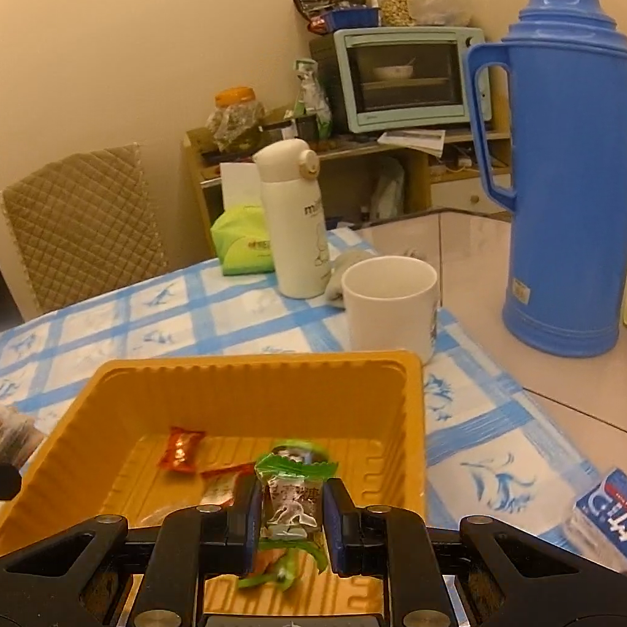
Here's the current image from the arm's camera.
**Look at the blue thermos. Is the white bottle closer to the camera than that, or farther?**
Farther.

**What camera-frame translation would place the white bottle at column 296, row 225 exactly where the white mug at column 391, row 308 is (left/right, up/down, forward/back)? Measure in centimeters.**
Right: 7.5 centimeters, down: 11.7 centimeters, back: 13.9 centimeters.

**Which direction must the blue thermos be moved, horizontally, to be centred in the photograph?**
Left.

**The red candy stays where it is. Does the white bottle need to be moved left or right to reach it?**
Left.

**On the screen, which way vertically is the blue thermos from the white mug? Up or down?**
Up.

**Is the white bottle wider than a width of 5 centimeters?**
Yes.

**which way does the red candy move in the image to get to the white bottle, up or down?**
Up.

